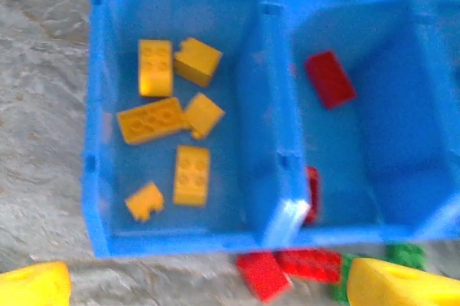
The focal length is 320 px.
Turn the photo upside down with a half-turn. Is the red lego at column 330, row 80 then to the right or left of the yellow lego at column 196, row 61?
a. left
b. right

a

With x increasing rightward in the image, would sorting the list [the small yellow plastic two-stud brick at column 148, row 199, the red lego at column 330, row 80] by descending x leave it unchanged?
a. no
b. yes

a

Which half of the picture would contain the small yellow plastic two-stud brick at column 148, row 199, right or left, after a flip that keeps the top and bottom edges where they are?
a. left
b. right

b

